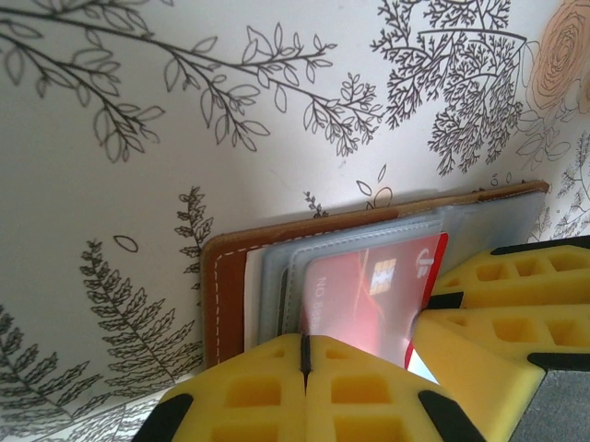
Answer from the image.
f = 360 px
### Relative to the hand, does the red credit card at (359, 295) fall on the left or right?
Right.

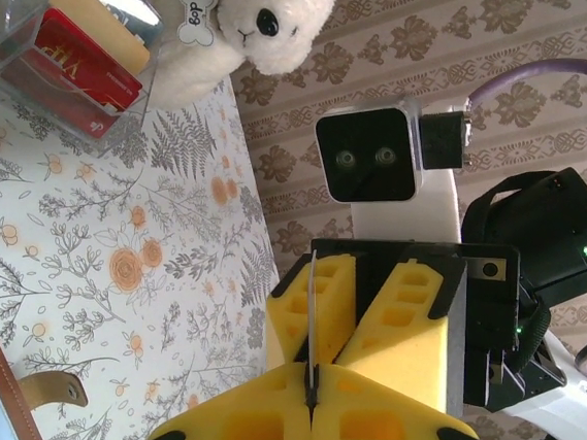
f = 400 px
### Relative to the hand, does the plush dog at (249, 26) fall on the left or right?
Left.

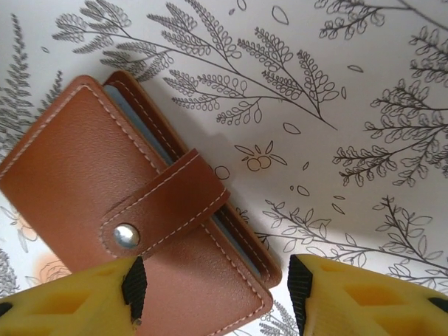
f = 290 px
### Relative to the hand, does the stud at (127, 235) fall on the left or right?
Left.

